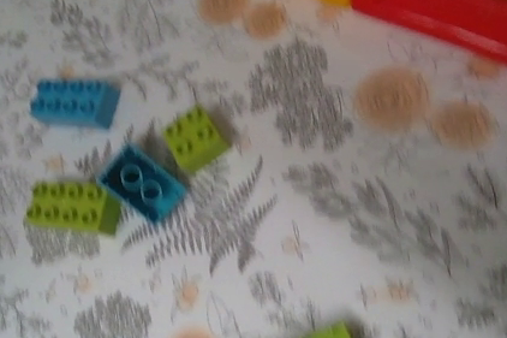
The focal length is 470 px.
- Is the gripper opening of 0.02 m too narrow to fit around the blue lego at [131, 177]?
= Yes
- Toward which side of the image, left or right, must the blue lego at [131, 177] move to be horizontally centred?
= right
